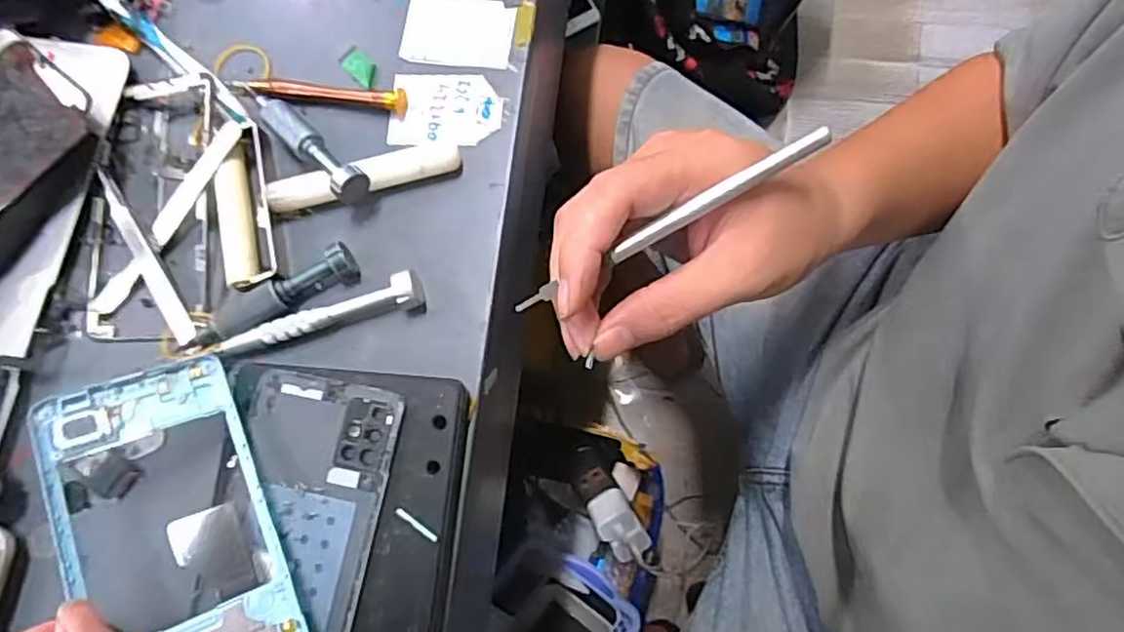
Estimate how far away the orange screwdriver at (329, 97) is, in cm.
34.8
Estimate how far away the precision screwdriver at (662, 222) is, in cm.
26.4
